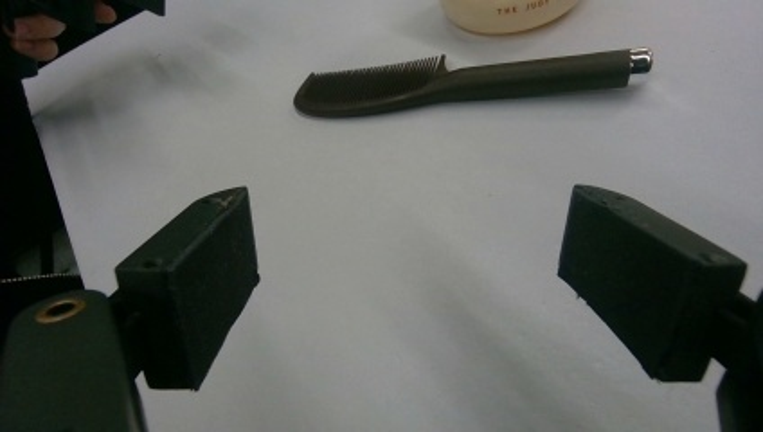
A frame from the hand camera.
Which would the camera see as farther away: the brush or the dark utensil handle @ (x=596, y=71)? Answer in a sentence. Depth comparison of the brush and the dark utensil handle @ (x=596, y=71): the farther is the brush.
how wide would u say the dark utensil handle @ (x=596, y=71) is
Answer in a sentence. The breadth of the dark utensil handle @ (x=596, y=71) is about 0.019 m.
